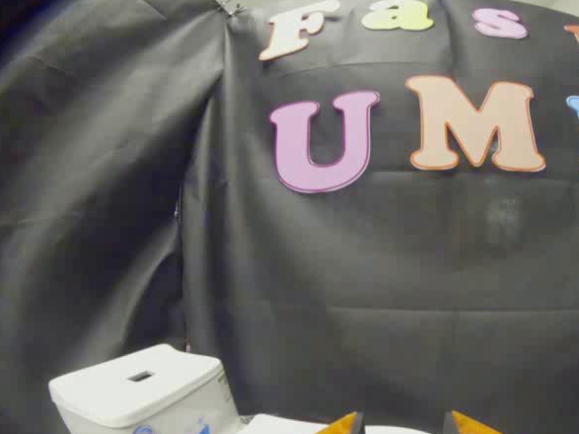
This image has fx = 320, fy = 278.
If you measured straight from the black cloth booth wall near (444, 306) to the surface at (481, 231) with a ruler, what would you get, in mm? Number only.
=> 203
